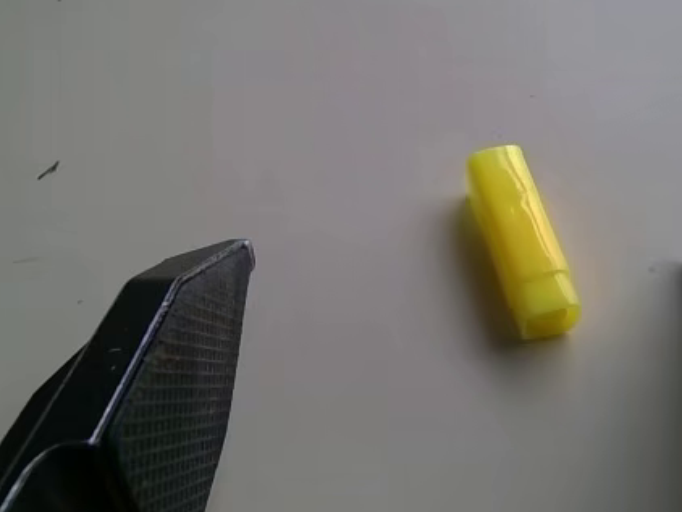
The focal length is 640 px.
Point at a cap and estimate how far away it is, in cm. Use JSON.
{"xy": [521, 244], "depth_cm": 9.6}
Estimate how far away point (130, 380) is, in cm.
6.2
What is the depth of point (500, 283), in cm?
10.5
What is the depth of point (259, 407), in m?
0.10
